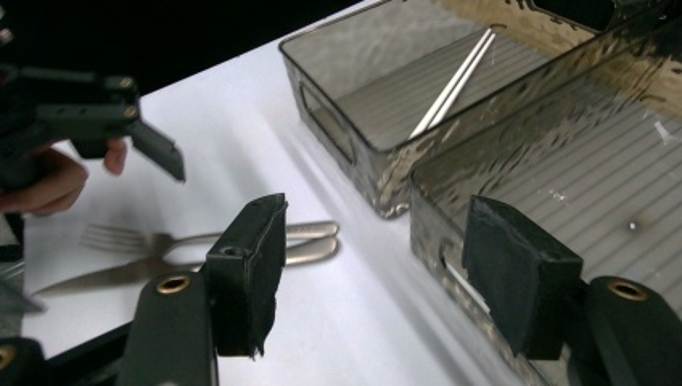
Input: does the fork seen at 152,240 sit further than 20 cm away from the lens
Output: yes
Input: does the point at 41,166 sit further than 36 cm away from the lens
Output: no
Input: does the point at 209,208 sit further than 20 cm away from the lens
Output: yes
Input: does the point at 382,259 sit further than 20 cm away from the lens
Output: yes
